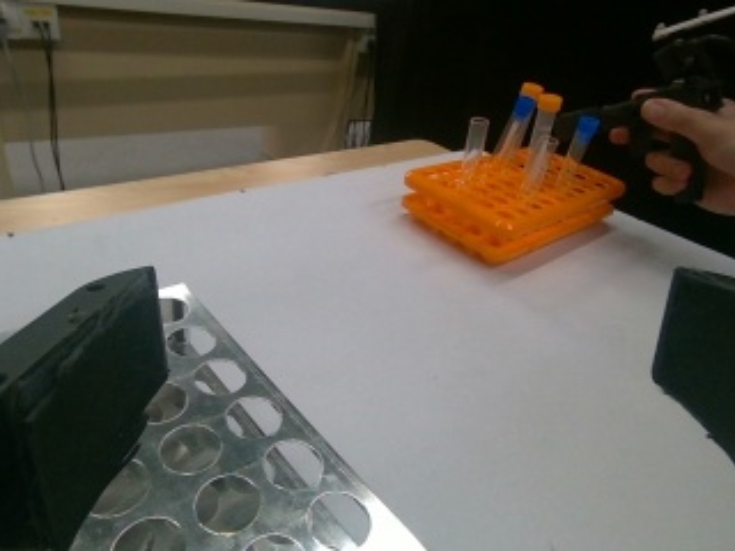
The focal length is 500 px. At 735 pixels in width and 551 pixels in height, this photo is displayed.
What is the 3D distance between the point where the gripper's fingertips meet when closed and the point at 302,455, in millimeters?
84

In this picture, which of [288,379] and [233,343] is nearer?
[233,343]

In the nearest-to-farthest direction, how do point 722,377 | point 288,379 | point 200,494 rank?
point 722,377, point 200,494, point 288,379

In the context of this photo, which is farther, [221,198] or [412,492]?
[221,198]

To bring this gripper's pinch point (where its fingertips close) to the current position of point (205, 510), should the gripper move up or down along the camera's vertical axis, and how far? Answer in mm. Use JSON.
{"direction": "down", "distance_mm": 66}

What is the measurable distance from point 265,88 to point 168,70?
1.128 feet

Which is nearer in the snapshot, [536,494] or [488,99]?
[536,494]

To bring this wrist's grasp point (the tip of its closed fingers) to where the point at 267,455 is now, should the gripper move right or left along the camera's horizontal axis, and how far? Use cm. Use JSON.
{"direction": "left", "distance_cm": 4.0}

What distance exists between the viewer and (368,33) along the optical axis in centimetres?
182.5

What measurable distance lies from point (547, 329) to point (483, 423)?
124 millimetres

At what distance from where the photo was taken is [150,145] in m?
2.242

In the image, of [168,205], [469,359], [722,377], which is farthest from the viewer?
[168,205]

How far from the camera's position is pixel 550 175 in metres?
0.540

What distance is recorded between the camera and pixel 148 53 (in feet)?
4.665

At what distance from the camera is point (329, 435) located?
0.263 m

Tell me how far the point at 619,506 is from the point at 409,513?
4.36 inches

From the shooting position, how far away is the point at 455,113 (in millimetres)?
1490

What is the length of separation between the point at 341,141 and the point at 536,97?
1612 millimetres

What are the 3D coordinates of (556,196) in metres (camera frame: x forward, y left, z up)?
(0.489, -0.184, 0.077)

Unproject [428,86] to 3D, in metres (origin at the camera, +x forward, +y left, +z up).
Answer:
(1.526, -0.185, 0.579)

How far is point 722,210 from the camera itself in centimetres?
47.5

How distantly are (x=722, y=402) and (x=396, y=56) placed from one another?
1.549 meters

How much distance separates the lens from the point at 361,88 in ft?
6.289

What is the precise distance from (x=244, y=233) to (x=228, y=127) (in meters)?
1.424

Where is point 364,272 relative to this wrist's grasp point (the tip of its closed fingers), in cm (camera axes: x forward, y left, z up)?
(29.4, 1.0, 0.5)

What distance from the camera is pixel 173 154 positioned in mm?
2198

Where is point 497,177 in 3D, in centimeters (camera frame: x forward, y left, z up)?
(50.6, -13.0, 9.8)
